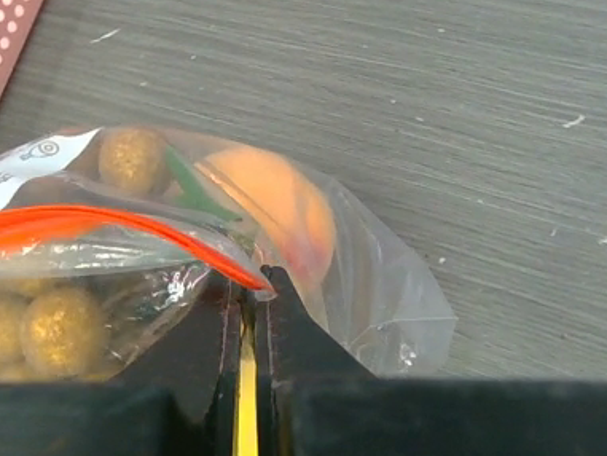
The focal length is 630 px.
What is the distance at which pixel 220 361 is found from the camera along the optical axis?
0.297 feet

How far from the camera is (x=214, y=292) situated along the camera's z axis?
122mm

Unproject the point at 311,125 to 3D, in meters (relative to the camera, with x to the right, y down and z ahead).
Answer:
(0.005, -0.068, 0.414)

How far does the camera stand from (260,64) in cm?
43.7

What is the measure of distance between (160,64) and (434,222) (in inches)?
9.19

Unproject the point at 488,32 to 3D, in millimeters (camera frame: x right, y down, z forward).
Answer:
(117, -124, 402)

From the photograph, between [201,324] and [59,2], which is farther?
[59,2]

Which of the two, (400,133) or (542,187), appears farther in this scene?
(400,133)

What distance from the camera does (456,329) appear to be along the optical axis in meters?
0.359

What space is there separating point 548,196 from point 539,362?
93mm

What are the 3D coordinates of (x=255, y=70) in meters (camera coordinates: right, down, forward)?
(-0.034, -0.111, 0.436)

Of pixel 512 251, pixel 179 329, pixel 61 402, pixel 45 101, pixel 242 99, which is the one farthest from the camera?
pixel 45 101

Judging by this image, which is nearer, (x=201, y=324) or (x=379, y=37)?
(x=201, y=324)

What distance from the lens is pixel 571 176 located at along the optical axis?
1.202 ft

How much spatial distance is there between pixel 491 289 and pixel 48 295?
26.7 centimetres

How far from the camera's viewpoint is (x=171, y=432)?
0.145 ft

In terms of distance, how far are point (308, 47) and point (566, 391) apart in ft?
1.370

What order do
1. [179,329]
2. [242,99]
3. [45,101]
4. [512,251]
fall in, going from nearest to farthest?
1. [179,329]
2. [512,251]
3. [242,99]
4. [45,101]

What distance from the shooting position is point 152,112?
0.448 metres

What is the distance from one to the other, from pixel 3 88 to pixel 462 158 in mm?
359

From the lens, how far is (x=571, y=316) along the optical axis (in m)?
0.347

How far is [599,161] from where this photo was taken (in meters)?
0.365

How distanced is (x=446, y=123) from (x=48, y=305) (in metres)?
0.295
